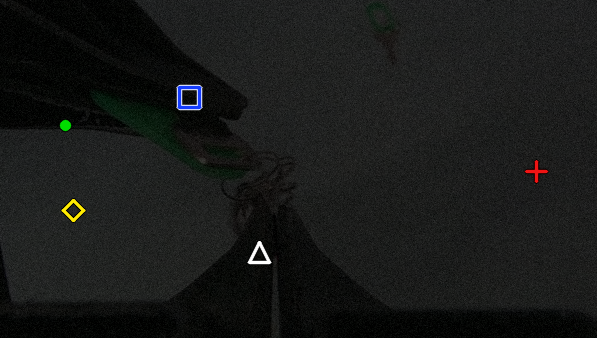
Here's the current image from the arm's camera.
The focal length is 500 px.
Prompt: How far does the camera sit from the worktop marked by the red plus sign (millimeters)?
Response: around 453 millimetres

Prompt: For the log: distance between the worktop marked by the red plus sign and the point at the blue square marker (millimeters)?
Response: around 399 millimetres

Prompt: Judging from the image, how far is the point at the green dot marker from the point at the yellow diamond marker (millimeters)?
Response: around 344 millimetres

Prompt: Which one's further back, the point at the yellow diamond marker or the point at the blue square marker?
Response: the point at the yellow diamond marker

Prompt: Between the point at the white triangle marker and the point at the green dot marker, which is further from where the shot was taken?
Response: the point at the green dot marker

